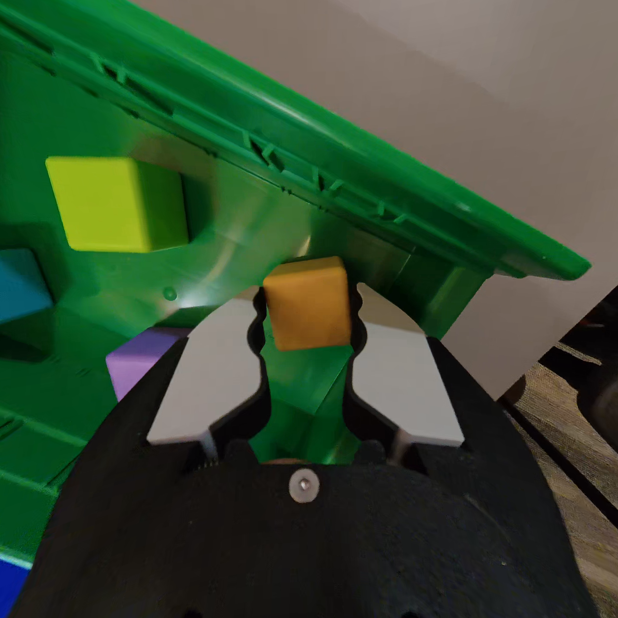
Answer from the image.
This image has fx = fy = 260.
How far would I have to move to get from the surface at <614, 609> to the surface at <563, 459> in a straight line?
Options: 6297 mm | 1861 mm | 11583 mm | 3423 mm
1861 mm
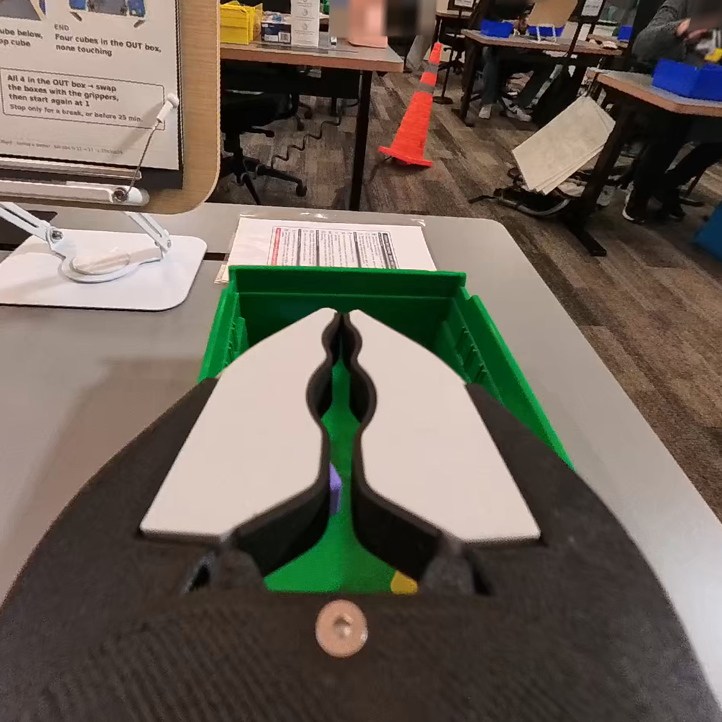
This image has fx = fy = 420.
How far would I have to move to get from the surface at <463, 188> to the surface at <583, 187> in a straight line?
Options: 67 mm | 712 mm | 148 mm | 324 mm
712 mm
